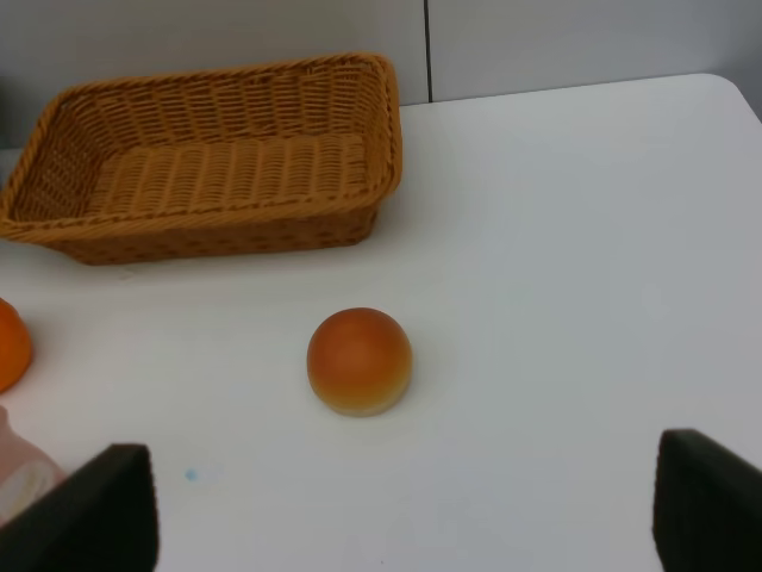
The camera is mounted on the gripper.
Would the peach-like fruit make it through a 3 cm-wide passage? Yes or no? No
